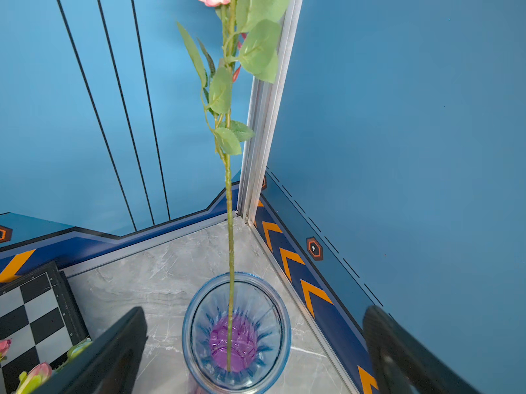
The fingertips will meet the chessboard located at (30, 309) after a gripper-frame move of 35.2 centimetres to the left, 22.0 centimetres down and 16.6 centimetres forward.
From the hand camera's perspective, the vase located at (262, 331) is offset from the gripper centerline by 13.1 centimetres down.
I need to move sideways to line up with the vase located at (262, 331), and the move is 0.7 centimetres to the right.
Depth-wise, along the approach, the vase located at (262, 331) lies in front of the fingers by 7.9 centimetres.
